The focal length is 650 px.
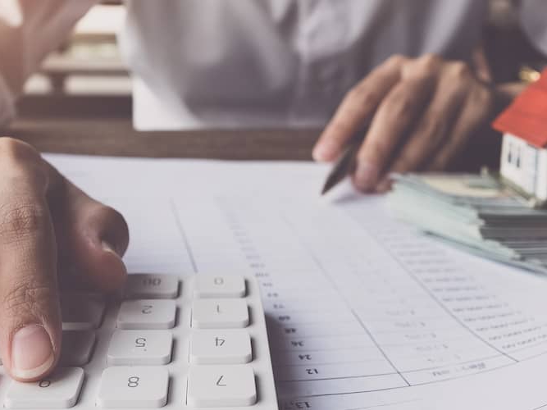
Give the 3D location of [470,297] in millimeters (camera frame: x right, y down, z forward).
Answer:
(97, 45, 312)

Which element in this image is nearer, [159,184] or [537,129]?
[537,129]

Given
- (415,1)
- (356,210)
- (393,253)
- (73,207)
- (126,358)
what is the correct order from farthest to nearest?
(415,1), (356,210), (393,253), (73,207), (126,358)

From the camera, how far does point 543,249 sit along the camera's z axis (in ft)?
1.19

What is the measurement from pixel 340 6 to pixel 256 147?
13.0 inches

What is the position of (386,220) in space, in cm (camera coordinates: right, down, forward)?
(8, 1, 44)

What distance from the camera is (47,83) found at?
369 cm

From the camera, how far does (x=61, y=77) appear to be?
3623 mm

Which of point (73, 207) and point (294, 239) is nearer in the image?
point (73, 207)

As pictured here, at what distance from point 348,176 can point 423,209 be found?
0.13 m

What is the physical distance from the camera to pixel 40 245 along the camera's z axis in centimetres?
23

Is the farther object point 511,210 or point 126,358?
point 511,210

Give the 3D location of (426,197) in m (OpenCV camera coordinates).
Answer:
(0.10, -0.01, 0.42)

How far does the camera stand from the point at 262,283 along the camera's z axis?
322mm

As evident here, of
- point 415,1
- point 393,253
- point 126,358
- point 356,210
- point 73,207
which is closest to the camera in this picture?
point 126,358

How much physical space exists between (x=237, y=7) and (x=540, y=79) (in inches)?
19.6

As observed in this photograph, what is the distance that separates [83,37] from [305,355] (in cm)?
362

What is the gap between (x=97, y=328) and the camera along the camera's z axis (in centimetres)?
24

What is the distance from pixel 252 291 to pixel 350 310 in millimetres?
49

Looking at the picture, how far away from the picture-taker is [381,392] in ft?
0.72

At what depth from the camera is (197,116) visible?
89 cm

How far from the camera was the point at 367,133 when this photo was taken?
1.83ft

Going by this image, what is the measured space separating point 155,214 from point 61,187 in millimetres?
121
